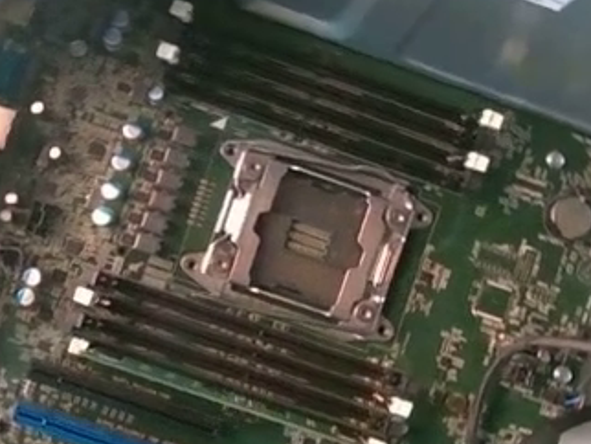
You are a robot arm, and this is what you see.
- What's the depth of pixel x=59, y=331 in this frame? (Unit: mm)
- About 327mm
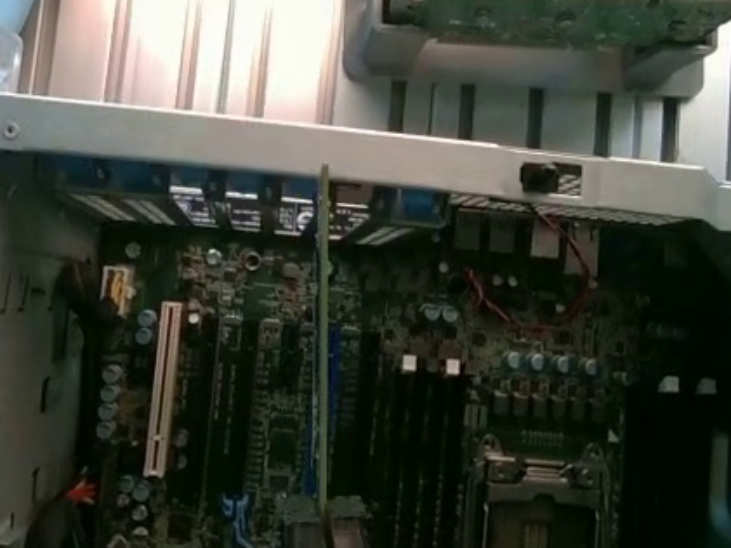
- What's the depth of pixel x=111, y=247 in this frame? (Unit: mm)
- About 340mm
